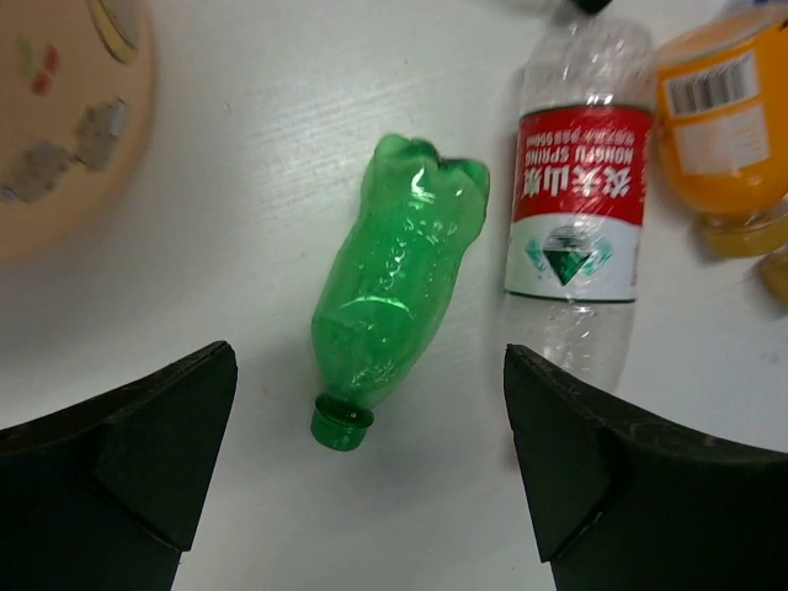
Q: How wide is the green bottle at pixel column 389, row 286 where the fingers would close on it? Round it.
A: ~0.06 m.
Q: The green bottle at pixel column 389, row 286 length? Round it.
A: ~0.15 m.
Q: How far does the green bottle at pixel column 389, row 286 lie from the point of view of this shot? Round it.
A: ~0.22 m.
